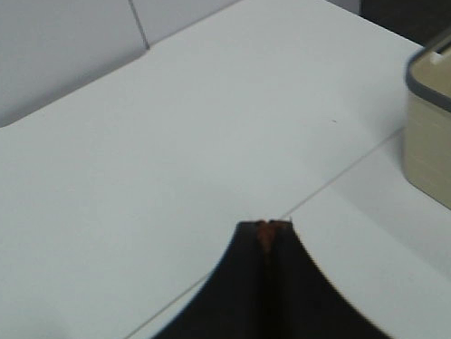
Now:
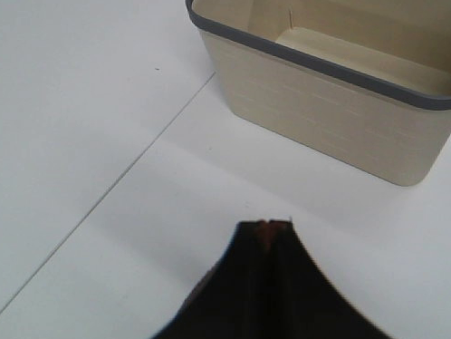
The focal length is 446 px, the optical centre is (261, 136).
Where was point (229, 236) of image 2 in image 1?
[389, 304]
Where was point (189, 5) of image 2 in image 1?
[408, 70]
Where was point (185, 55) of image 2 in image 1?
[363, 113]
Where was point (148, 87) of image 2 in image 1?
[323, 135]
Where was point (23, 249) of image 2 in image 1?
[189, 255]
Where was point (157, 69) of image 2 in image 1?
[334, 120]
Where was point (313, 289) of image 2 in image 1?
on the gripper
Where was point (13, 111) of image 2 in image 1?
[201, 129]
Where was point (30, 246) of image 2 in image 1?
[196, 255]
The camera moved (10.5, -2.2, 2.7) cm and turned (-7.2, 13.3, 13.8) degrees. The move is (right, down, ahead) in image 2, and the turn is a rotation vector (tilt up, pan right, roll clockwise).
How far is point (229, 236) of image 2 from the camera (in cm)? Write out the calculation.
In image 1: (389, 304)
Lens distortion: small
Without the rotation = (389, 304) rotated by (7.2, -13.3, -13.8) degrees = (307, 217)
Shift in x = 307 - 229 = 78 px
Pixels from centre = 307 - 261 = 46 px
Depth = (focal length * move right - pixels from centre * move ahead) / shift = (446 * 10.5 - 46 * 2.7) / 78 = (4683 - 124.2) / 78 = 4558.8 / 78 = 58.4 cm
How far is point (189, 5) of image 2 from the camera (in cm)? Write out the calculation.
In image 1: (408, 70)
Lens distortion: small
Without the rotation = (408, 70) rotated by (7.2, -13.3, -13.8) degrees = (277, -5)
Shift in x = 277 - 189 = 88 px
Pixels from centre = 277 - 261 = 16 px
Depth = (focal length * move right - pixels from centre * move ahead) / shift = (446 * 10.5 - 16 * 2.7) / 88 = (4683 - 43.2) / 88 = 4639.8 / 88 = 52.7 cm
